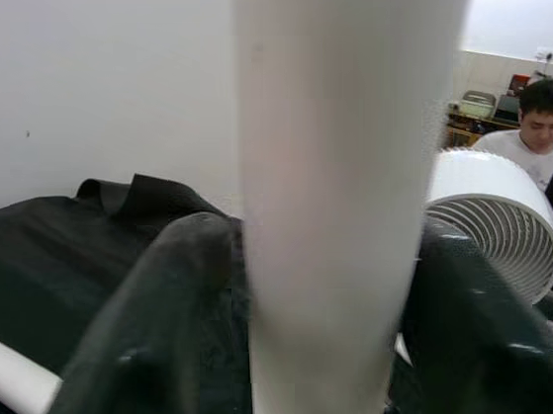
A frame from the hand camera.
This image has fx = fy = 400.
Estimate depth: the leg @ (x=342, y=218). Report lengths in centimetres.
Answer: ~6.0 cm
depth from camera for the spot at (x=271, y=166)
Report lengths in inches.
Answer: ~2.4 in
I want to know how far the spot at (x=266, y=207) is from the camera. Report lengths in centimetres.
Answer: ~6.4 cm
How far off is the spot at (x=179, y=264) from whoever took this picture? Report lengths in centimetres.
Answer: ~6.8 cm
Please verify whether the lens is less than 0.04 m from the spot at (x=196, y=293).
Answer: nope
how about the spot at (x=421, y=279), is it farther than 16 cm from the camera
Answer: nope
